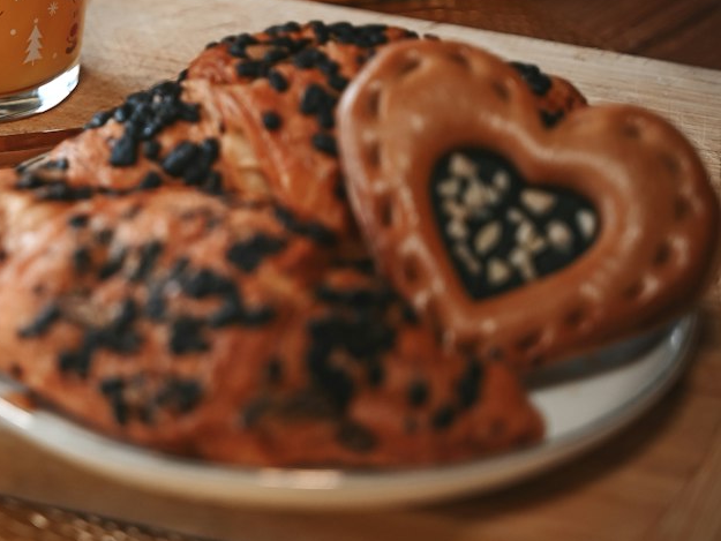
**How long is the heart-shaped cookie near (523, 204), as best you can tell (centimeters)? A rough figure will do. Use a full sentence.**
The span of the heart-shaped cookie near (523, 204) along its longest direction is 8 centimetres.

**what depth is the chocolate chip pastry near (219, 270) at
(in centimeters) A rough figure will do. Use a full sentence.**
The estimated depth of the chocolate chip pastry near (219, 270) from the camera is 50 centimetres.

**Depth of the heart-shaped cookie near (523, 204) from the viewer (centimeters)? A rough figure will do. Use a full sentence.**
Looking through the camera, the heart-shaped cookie near (523, 204) is about 52 centimetres away.

